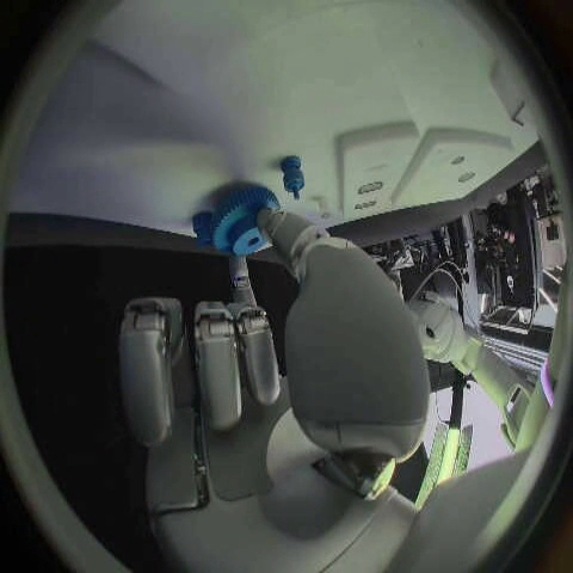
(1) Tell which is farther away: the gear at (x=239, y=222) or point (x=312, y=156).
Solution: gear at (x=239, y=222)
